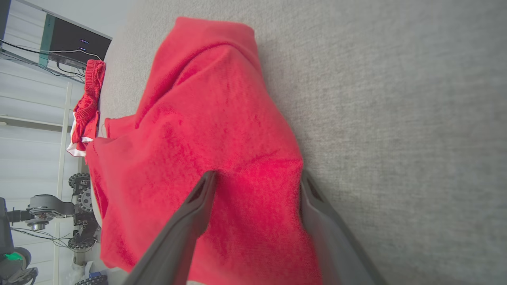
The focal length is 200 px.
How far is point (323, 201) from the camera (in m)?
0.079
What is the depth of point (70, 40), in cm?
113.8
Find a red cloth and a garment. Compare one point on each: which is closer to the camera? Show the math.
Red cloth: pixel (206, 125), depth ≈ 9.8 cm
Garment: pixel (87, 114), depth ≈ 39.0 cm
Comparison: 9.8 < 39.0
Closer: red cloth
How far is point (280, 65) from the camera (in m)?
0.101
